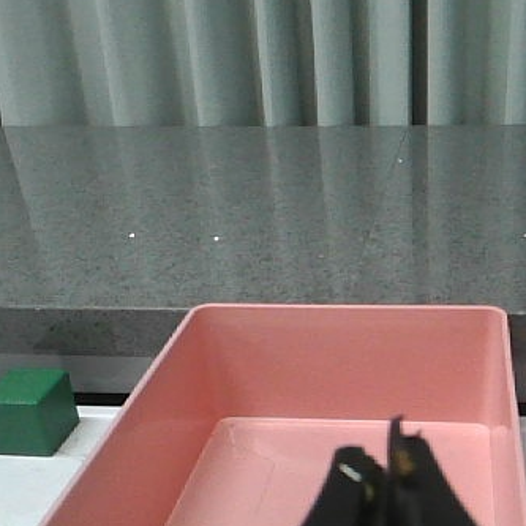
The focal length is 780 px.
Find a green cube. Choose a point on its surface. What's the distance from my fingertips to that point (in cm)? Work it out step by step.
Where the fingertips would meet: pixel (389, 503), depth ≈ 11.7 cm
Green cube: pixel (29, 411), depth ≈ 58.4 cm
Forward = object depth - fingertip depth = 58.4 - 11.7 = 46.7 cm
Right of the fingertips ≈ -25.7 cm
Down from the fingertips ≈ 5.9 cm
Total distance = √(forward² + right² + down²) = √(46.7² + (-25.7)² + 5.9²) = 53.6 cm
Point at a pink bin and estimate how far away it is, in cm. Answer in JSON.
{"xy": [201, 482], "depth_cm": 56.0}
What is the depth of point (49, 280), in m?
0.678
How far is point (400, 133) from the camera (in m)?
1.122
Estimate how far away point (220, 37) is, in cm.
117.5
